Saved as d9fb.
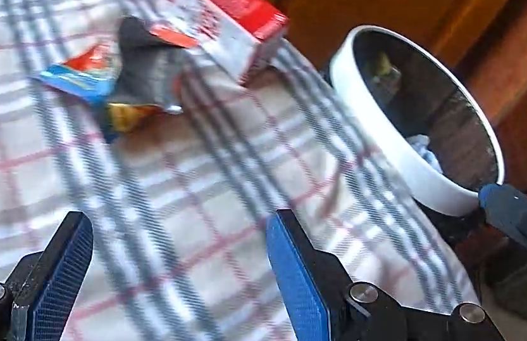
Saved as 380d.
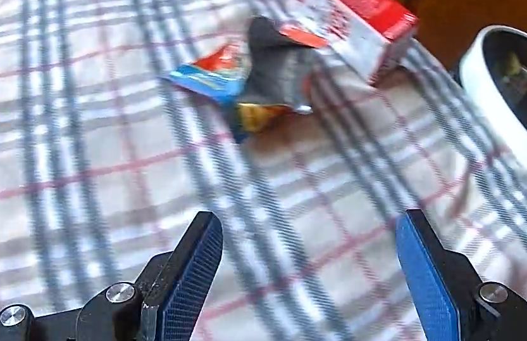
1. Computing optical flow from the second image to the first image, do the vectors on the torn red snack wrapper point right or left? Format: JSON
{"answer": "left"}
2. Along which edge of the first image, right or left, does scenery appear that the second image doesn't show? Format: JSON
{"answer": "right"}
